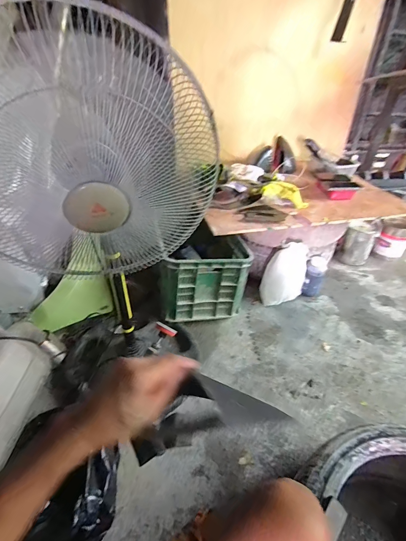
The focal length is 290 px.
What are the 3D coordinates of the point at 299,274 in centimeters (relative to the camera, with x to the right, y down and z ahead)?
(45.1, 2.5, 135.2)

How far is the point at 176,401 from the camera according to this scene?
3.013 ft

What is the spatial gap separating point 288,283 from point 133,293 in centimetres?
74.3

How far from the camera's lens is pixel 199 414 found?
895 millimetres

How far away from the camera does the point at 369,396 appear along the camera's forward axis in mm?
1005

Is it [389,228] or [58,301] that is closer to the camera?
[58,301]

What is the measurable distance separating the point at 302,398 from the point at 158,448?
515 mm

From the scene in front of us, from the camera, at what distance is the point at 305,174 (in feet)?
4.976

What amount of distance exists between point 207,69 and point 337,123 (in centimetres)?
104.1

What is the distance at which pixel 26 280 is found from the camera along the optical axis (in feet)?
3.630

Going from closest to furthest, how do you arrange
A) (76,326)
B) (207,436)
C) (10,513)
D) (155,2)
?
(10,513)
(207,436)
(76,326)
(155,2)

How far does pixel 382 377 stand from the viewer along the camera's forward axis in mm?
1063

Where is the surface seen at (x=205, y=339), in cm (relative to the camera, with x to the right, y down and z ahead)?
(1.2, 29.6, 119.6)

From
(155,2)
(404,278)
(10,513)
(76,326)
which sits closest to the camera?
(10,513)

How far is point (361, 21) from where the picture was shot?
1763 millimetres

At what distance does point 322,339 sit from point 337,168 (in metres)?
0.922

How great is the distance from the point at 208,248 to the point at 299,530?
4.196ft

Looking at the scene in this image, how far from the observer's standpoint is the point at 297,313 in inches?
52.90

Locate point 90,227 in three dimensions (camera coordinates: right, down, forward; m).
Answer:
(-0.201, -0.075, 0.533)

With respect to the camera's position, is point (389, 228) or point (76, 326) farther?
point (389, 228)

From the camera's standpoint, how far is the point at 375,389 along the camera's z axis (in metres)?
1.026

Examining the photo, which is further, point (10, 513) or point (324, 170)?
point (324, 170)

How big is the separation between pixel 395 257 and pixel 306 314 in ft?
2.767
